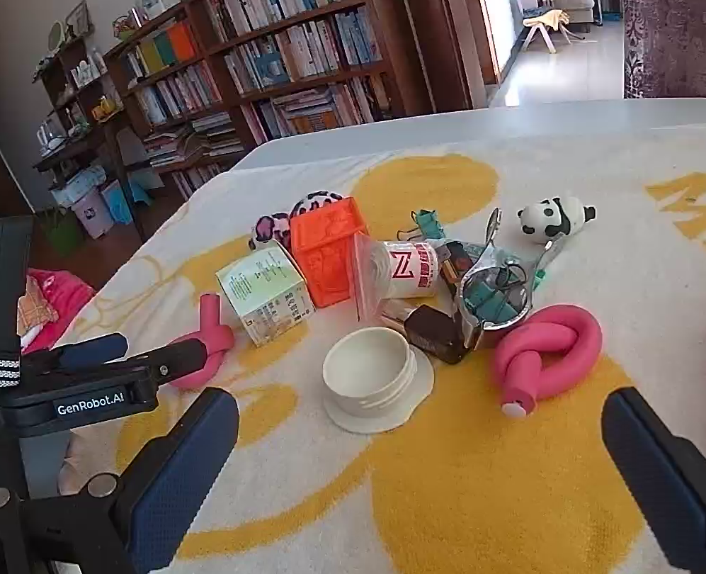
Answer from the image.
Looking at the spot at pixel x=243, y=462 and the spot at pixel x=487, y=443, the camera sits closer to the spot at pixel x=487, y=443.
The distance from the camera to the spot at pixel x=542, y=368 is 206 mm.
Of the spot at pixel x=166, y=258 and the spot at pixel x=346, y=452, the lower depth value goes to the spot at pixel x=346, y=452.
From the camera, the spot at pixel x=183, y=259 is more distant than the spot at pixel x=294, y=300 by 171 mm.
